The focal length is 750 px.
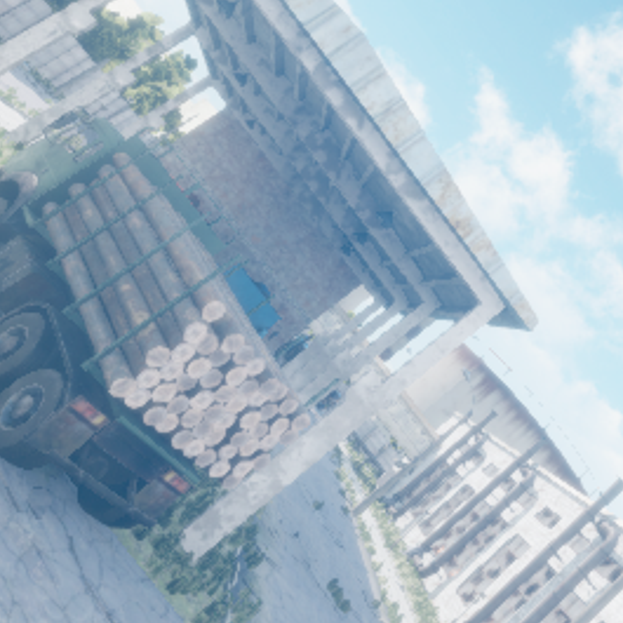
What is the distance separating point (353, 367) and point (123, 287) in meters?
11.9

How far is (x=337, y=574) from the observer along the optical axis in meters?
28.4

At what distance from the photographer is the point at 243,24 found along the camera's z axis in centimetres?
2108

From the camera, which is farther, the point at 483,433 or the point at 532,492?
the point at 483,433

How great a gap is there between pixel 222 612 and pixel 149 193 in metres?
7.56

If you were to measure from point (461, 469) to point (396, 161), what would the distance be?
2117 inches

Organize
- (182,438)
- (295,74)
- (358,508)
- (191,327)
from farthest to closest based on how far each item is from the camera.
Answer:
(358,508) > (295,74) > (182,438) > (191,327)

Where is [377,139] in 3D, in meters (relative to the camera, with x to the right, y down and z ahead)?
(1.47, -3.74, 15.93)

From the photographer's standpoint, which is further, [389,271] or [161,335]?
[389,271]

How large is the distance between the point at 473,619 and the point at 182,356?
3575cm

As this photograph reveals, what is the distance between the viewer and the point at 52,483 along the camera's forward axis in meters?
12.8

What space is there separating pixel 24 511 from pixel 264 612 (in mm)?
7919

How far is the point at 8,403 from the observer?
12.0 meters

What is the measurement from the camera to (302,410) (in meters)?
12.8

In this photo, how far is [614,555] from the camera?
126ft

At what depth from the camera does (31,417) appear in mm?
11568

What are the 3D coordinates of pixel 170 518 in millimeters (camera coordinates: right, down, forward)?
(-2583, 3991, 16535)

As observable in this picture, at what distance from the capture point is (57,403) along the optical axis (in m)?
11.5

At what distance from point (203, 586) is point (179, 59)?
2893 inches

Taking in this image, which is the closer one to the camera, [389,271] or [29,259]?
[29,259]

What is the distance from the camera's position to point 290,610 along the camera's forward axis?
19.7 meters

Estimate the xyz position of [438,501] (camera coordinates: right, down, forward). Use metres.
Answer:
(10.91, 15.35, 63.31)

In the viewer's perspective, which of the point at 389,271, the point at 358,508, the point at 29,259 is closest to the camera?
the point at 29,259
